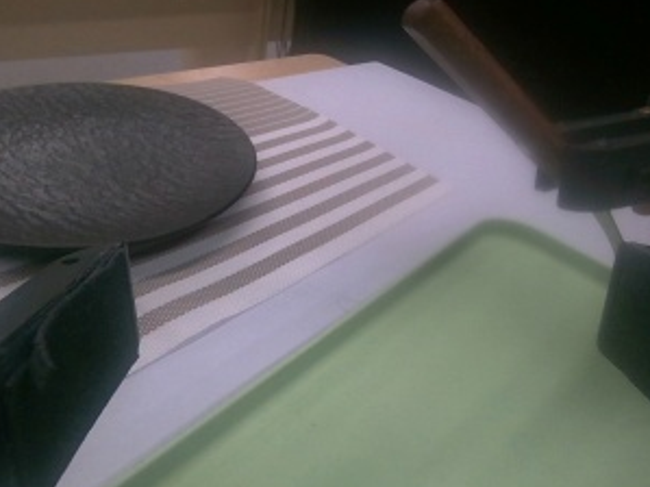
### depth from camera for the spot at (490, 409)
It's 216 mm away.

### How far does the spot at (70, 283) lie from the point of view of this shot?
That's 70 mm.

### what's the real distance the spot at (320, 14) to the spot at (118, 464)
Looks like 1549 mm.

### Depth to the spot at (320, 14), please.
It's 1492 mm away.

